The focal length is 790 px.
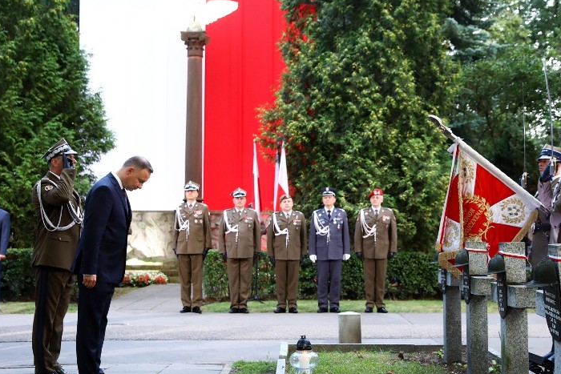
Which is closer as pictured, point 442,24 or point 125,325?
point 125,325

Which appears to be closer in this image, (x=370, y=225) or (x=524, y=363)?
(x=524, y=363)

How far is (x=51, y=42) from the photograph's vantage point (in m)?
19.1

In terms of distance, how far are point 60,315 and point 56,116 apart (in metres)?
12.0

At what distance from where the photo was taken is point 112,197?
679 cm

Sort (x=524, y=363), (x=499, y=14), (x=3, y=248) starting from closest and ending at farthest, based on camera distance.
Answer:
1. (x=524, y=363)
2. (x=3, y=248)
3. (x=499, y=14)

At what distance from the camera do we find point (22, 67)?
1803 cm

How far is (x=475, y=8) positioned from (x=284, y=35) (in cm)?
616

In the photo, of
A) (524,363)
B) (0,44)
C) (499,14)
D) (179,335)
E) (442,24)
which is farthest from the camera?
(499,14)

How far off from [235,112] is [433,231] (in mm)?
7613

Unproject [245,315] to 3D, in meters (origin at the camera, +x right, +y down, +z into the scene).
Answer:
(-0.61, 2.27, 13.88)

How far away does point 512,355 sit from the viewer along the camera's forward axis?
17.8ft

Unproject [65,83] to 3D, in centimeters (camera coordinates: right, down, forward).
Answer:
(-511, -246, 1885)

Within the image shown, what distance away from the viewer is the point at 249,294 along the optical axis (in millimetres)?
16335

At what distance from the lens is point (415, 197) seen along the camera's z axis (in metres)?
17.9

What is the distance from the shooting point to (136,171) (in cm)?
692

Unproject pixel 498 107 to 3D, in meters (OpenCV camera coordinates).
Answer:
(6.99, -2.55, 25.15)

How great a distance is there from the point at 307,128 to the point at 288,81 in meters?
1.92

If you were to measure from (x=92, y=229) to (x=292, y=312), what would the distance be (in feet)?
27.0

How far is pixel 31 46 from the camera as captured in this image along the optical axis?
18388 millimetres

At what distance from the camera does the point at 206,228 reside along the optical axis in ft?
49.7

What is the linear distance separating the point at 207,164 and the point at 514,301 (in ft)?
59.9

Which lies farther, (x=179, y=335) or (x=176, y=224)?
(x=176, y=224)
